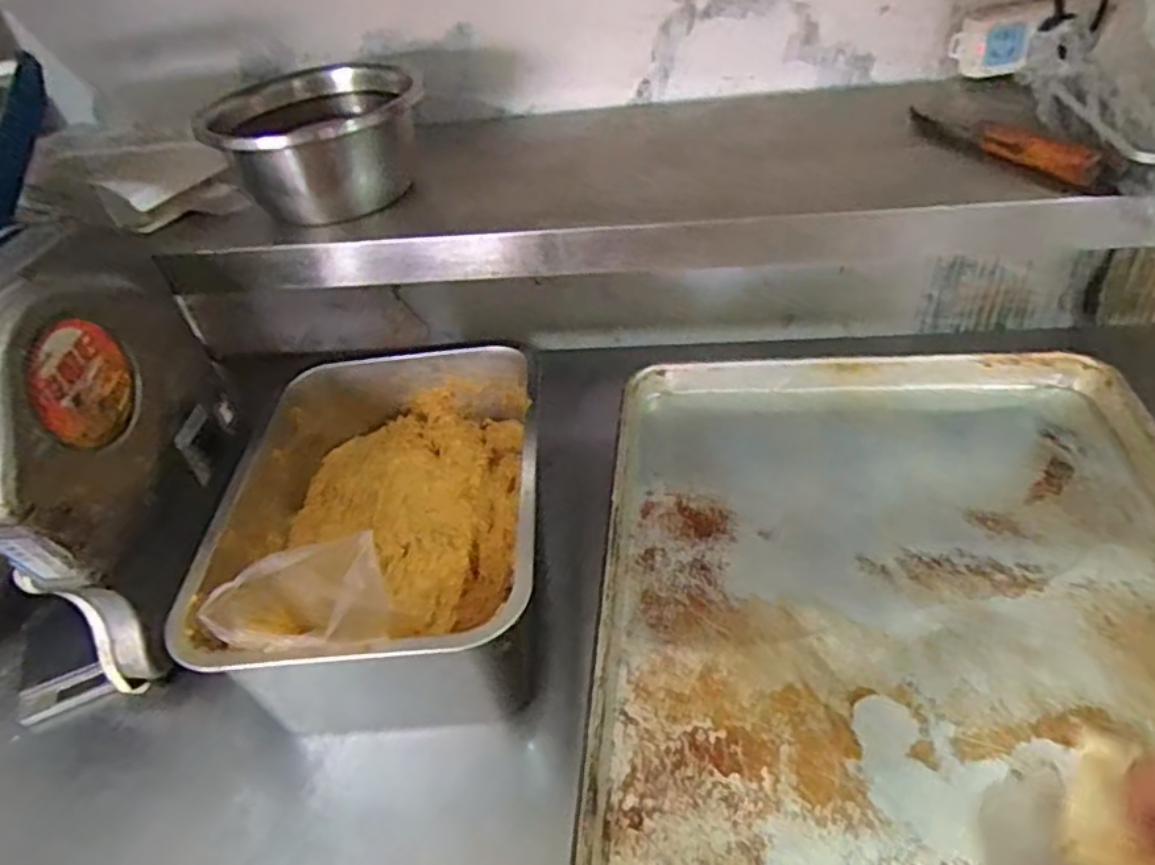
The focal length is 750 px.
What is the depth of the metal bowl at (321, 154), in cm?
70.7
